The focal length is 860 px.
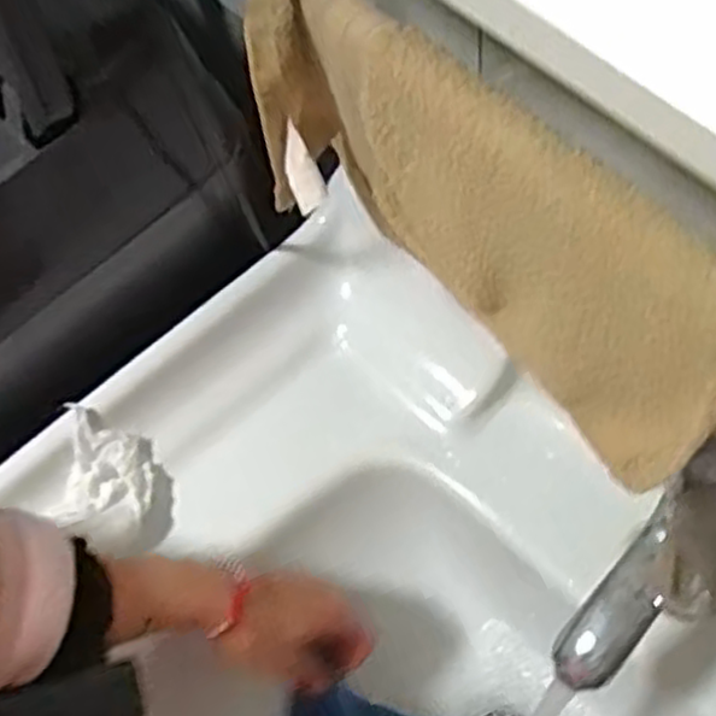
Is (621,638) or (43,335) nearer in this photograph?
(621,638)

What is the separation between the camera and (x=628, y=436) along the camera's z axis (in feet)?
1.321

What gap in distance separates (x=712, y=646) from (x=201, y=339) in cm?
41.2

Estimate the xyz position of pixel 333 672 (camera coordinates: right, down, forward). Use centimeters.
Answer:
(-1.6, 21.0, 56.8)

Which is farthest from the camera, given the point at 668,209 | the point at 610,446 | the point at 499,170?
the point at 610,446

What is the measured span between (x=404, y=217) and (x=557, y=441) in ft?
0.835

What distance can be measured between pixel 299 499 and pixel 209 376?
0.110 meters

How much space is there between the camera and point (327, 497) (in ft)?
2.073

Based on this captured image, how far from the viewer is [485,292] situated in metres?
0.436

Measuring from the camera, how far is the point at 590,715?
1.992ft

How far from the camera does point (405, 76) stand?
0.360 metres

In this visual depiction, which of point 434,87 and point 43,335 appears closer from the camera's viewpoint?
point 434,87

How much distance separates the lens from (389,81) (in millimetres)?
368

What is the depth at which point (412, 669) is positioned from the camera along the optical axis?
64.2 cm

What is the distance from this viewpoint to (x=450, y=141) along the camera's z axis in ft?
1.177

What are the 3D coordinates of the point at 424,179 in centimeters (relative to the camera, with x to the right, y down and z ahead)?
(3.1, -7.9, 39.4)

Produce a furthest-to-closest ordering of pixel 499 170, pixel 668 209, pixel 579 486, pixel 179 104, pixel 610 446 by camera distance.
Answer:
pixel 179 104, pixel 579 486, pixel 610 446, pixel 499 170, pixel 668 209

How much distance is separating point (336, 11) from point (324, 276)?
30.2 centimetres

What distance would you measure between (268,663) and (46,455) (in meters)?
0.215

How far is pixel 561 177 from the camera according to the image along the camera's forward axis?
1.059 feet

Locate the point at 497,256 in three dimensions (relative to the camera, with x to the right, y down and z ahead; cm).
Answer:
(6.4, -4.6, 39.1)

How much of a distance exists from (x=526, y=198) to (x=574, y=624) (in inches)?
9.31

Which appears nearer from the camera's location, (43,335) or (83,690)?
(83,690)
